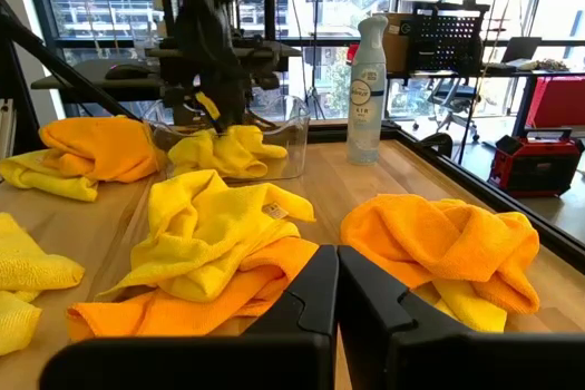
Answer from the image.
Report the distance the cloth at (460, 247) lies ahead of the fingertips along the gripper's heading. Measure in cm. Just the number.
18.8
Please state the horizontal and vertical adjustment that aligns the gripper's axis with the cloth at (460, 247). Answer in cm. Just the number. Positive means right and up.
+12.7, -9.7
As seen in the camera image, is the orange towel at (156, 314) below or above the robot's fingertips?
below
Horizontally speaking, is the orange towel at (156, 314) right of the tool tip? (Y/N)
N
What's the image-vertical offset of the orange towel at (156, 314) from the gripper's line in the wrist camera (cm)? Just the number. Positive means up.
-14.1
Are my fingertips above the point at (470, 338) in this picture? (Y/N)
Y
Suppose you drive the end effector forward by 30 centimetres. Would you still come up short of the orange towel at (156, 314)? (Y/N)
N
